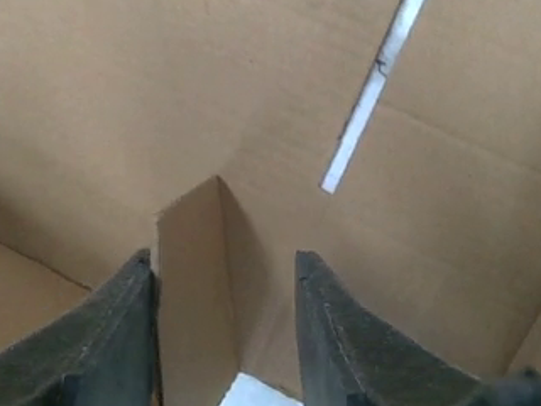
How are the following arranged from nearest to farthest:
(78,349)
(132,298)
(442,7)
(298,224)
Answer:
(78,349)
(132,298)
(442,7)
(298,224)

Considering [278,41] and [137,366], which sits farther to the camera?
[278,41]

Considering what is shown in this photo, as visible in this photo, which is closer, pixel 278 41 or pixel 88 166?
pixel 278 41

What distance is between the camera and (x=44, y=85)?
0.19 meters

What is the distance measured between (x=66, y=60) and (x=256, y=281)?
0.08 m

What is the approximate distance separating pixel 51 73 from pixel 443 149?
0.11 metres

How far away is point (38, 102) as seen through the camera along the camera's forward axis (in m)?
0.19

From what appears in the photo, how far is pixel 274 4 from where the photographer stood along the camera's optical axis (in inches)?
6.51

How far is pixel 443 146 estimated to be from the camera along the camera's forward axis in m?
0.17

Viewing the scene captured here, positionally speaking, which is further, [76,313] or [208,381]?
[208,381]

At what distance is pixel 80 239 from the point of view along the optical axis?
197 millimetres

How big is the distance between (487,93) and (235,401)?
114 mm

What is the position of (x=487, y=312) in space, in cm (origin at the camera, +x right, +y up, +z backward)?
(5.6, -2.8, -17.4)

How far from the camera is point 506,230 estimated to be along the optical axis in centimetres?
16.8

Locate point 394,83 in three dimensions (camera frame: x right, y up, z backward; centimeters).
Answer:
(3.1, 3.0, -16.4)

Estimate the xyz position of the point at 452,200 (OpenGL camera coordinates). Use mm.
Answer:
(46, 1, -169)

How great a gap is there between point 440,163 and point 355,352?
0.09 metres

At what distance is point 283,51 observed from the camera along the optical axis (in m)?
0.17

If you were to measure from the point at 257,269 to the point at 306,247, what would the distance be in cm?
1.6

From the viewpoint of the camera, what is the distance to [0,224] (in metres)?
0.20

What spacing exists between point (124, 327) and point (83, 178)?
0.10 m

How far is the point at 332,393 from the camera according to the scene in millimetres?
73

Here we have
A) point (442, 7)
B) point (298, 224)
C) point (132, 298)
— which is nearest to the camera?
point (132, 298)
